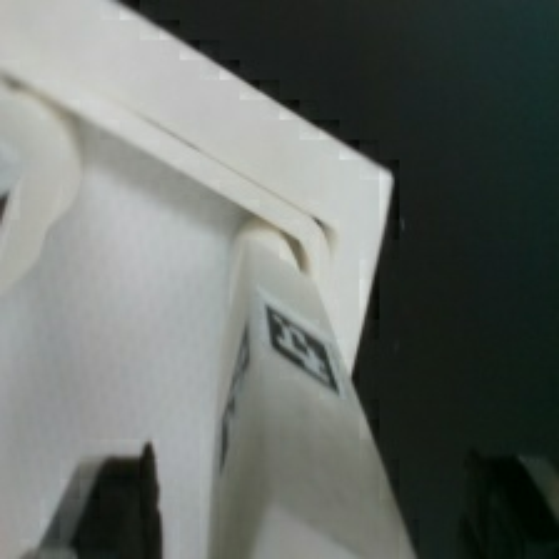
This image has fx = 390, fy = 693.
- Compare pixel column 437, row 517 with pixel column 76, row 203: which one is closer to the camera?
[a] pixel column 76, row 203
[b] pixel column 437, row 517
- a
- Need to know how much deeper pixel column 505, row 213 is than pixel column 210, row 148.
[a] 12.1 cm
[b] 5.8 cm
- b
- Depth to pixel column 432, row 450, please.
[a] 23.3 cm
[b] 38.5 cm
- a
- camera to pixel column 121, row 305 distance pls
[a] 36.4 cm
[b] 19.0 cm
- b
- Distance of pixel column 121, row 363 from the lens?
[a] 19.4 cm
[b] 39.2 cm
[c] 160.4 cm
[d] 79.3 cm
- a
- What is the direct line distance between pixel column 121, row 305 and pixel column 437, row 517?
[a] 5.8 cm
[b] 10.6 cm
[c] 19.4 cm
- c
- What's the as-the-crow-flies distance from pixel column 210, row 148 to pixel column 121, row 363?
[a] 8.1 cm
[b] 4.4 cm
[c] 2.4 cm
[d] 1.3 cm
- a
